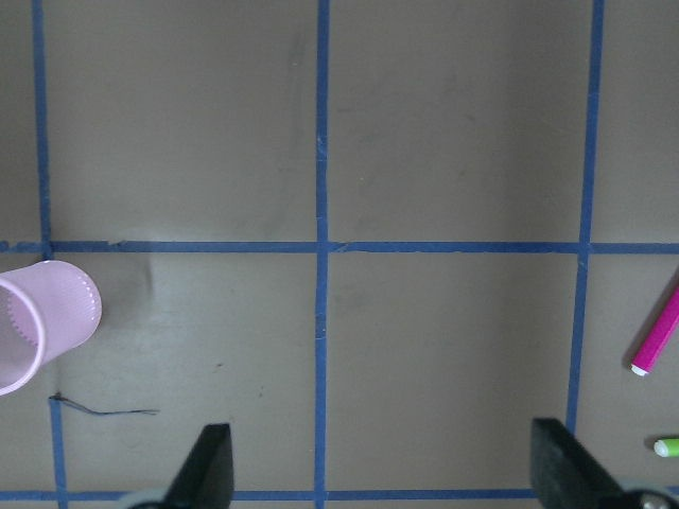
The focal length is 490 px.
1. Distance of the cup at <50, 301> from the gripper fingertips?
That's about 0.316 m.
